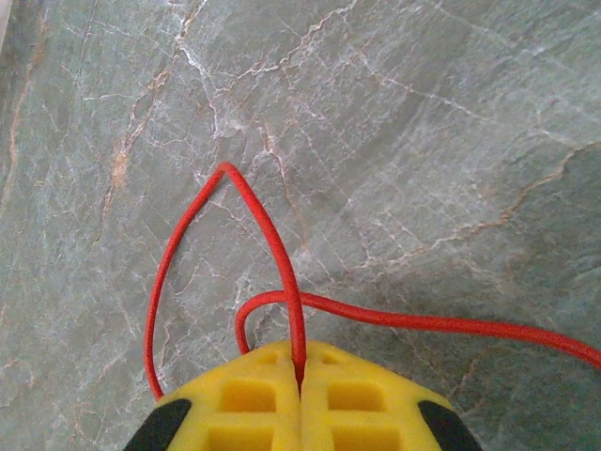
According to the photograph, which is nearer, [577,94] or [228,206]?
[577,94]

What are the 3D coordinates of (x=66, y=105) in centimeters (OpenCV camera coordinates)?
(-12.1, -5.9, 18.4)

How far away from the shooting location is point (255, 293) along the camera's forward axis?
0.123 meters

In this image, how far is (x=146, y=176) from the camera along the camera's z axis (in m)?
0.152

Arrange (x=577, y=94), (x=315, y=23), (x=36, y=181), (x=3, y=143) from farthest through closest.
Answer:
(x=3, y=143) > (x=36, y=181) > (x=315, y=23) > (x=577, y=94)

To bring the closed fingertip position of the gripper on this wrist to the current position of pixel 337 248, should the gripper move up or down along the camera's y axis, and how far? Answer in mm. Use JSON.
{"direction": "up", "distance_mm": 28}

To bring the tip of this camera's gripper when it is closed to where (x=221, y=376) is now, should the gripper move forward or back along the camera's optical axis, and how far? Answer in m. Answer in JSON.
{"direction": "back", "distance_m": 0.021}

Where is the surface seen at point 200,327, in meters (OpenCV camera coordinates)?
(-0.039, 0.040, 0.138)

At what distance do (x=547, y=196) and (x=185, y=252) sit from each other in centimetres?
11.7

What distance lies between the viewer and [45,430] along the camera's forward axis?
0.702ft

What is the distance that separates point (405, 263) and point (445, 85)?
0.147 feet

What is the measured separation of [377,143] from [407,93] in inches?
0.56

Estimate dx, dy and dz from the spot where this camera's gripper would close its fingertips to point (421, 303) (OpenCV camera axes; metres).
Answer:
(0.030, -0.015, 0.001)

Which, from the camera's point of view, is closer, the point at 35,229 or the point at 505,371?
the point at 505,371

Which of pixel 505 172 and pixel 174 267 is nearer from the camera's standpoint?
pixel 505 172

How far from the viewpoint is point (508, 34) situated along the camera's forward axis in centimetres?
8.1

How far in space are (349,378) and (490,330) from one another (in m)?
0.037

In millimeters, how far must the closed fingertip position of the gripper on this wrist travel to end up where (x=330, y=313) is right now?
19

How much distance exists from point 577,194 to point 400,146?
0.131 ft

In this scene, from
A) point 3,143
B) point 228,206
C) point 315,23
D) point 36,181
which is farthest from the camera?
point 3,143

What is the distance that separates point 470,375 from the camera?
8.8cm

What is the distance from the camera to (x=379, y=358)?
0.330ft

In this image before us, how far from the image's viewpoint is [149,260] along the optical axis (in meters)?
0.153

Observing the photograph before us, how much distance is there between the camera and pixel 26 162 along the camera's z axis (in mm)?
211

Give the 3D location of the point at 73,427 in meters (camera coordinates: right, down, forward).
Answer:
(-0.124, 0.111, 0.196)

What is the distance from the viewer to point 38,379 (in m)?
0.217

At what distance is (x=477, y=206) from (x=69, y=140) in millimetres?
192
